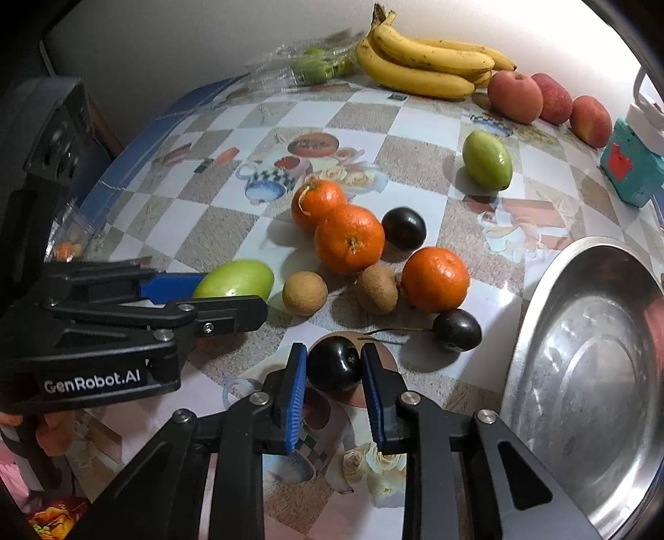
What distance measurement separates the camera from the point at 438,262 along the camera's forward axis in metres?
0.119

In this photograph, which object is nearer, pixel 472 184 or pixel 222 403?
pixel 222 403

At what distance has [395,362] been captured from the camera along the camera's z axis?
132 millimetres

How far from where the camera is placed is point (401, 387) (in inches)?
3.45

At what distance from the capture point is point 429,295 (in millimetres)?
118

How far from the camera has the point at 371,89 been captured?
0.258m

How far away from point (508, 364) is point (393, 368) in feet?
0.230

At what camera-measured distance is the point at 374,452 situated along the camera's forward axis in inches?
4.46

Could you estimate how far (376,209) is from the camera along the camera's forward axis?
175 millimetres

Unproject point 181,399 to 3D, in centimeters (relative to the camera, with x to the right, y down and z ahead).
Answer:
(-10.3, 7.9, 14.2)

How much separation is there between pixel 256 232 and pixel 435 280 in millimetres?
135

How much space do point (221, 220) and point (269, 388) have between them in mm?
164

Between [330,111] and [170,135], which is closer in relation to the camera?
[330,111]

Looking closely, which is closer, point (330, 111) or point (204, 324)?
point (204, 324)

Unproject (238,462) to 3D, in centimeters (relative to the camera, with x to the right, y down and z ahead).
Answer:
(-2.4, 4.6, 5.2)

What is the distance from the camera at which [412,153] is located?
0.193 metres

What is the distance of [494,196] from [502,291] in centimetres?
8.1

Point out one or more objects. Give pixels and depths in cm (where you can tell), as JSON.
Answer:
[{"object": "dark plum", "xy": [334, 362], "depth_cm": 11.5}, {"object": "steel bowl", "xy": [581, 374]}]
